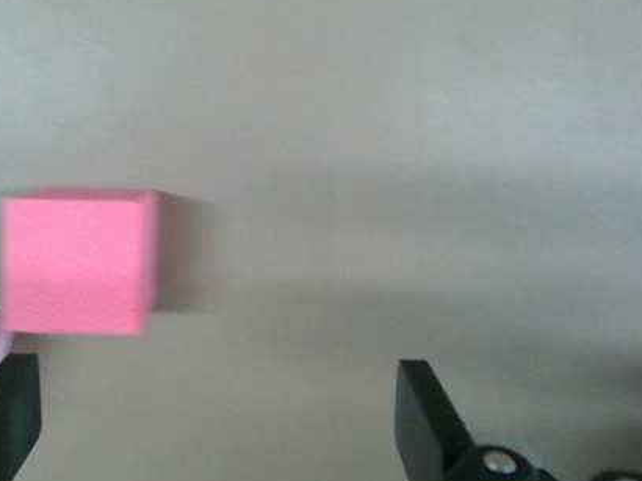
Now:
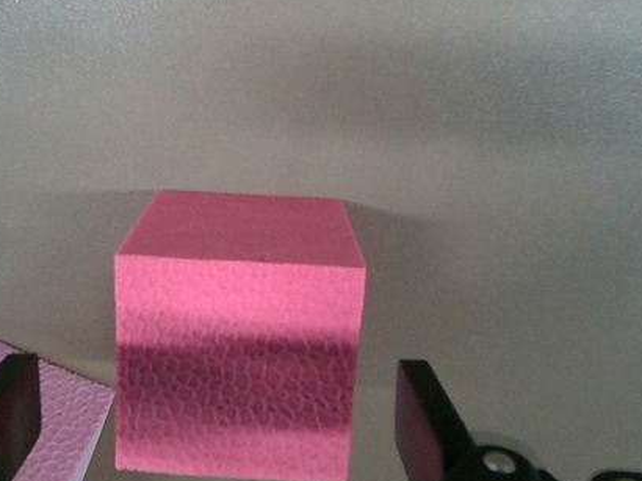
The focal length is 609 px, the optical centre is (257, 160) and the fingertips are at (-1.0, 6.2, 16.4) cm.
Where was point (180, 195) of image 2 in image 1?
[51, 187]
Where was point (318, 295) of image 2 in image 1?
[118, 218]
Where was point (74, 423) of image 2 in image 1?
out of view
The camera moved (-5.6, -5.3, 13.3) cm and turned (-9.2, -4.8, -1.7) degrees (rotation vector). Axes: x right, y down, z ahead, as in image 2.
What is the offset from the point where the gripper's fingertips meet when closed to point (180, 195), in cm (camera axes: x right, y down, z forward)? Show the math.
Same point in image 1: (51, 187)
Lens distortion: small
Without the rotation = (51, 187) rotated by (9.2, 4.8, 1.7) degrees = (106, 84)
Disparity in y = 84 - 195 = -111 px
Pixels from centre = 84 - 160 = -76 px
Depth = (focal length * move down - pixels from centre * move ahead) / disparity = (609 * (-5.3) - (-76) * 13.3) / (-111) = (-3227.7 - (-1010.8)) / (-111) = -2216.9 / (-111) = 20.0 cm
Right of the camera = (x - centre x) * depth / focal length = (180 - 257) * 20.0 / 609 = -2.5 cm
Down from the camera = (y - centre y) * depth / focal length = (195 - 160) * 20.0 / 609 = 1.1 cm
Offset = (right, down, depth) - fingertips = (-2.5, 1.1, 20.0) - (-1.0, 6.2, 16.4) = (-1.5, -5.1, 3.6) cm
If I closed now, would that point be between the fingertips? no
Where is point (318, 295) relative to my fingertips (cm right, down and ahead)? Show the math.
Same point in image 1: (118, 218)
Lens distortion: small
Without the rotation = (118, 218) rotated by (9.2, 4.8, 1.7) degrees = (171, 116)
Disparity in y = 116 - 295 = -179 px
Pixels from centre = 116 - 160 = -44 px
Depth = (focal length * move down - pixels from centre * move ahead) / disparity = (609 * (-5.3) - (-44) * 13.3) / (-179) = (-3227.7 - (-585.2)) / (-179) = -2642.5 / (-179) = 14.8 cm
Right of the camera = (x - centre x) * depth / focal length = (318 - 257) * 14.8 / 609 = 1.5 cm
Down from the camera = (y - centre y) * depth / focal length = (295 - 160) * 14.8 / 609 = 3.3 cm
Offset = (right, down, depth) - fingertips = (1.5, 3.3, 14.8) - (-1.0, 6.2, 16.4) = (2.5, -2.9, -1.6) cm
If I closed now, would that point be between the fingertips? no
